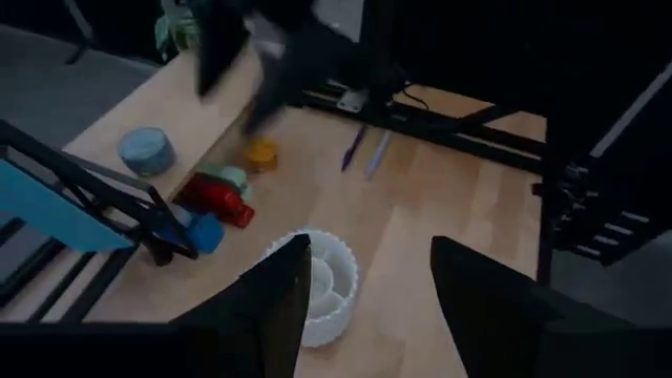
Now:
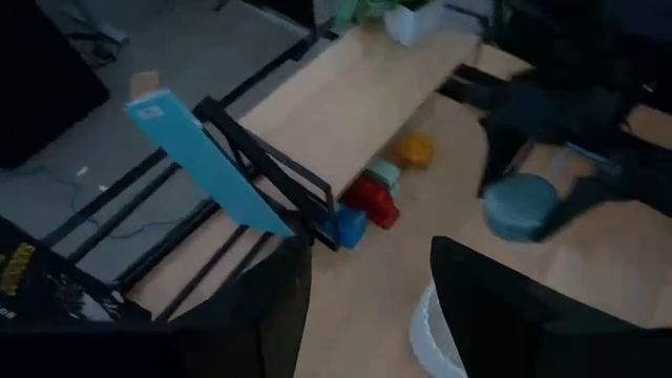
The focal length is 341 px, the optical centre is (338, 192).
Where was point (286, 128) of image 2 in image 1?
[114, 148]
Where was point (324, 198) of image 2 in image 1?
[152, 200]
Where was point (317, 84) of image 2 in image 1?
[146, 105]
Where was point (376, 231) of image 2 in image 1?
[233, 232]
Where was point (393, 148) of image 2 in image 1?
[239, 154]
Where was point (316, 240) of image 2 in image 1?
[174, 254]
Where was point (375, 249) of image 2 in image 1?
[234, 248]
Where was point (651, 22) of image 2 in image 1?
moved
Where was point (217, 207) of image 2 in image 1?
[62, 245]
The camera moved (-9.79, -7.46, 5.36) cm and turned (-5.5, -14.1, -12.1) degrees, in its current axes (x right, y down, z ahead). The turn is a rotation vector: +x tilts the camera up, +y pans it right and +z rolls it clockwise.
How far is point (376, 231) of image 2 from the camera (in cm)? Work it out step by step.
Same point in image 1: (233, 232)
Lens distortion: small
Without the rotation = (233, 232) rotated by (5.5, 14.1, 12.1) degrees = (317, 185)
Disparity in x = 317 − 376 = -59 px
Pixels from centre = 317 − 338 = -21 px
Depth = (focal length × move right − pixels from centre × move ahead) / disparity = (341 × (-9.79) − (-21) × 5.36) / (-59) = (-3338.39 − (-112.56)) / (-59) = -3225.83 / (-59) = 54.7 cm
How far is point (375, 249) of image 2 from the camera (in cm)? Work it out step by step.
Same point in image 1: (234, 248)
Lens distortion: small
Without the rotation = (234, 248) rotated by (5.5, 14.1, 12.1) degrees = (315, 200)
Disparity in x = 315 − 375 = -60 px
Pixels from centre = 315 − 338 = -23 px
Depth = (focal length × move right − pixels from centre × move ahead) / disparity = (341 × (-9.79) − (-23) × 5.36) / (-60) = (-3338.39 − (-123.28)) / (-60) = -3215.11 / (-60) = 53.6 cm
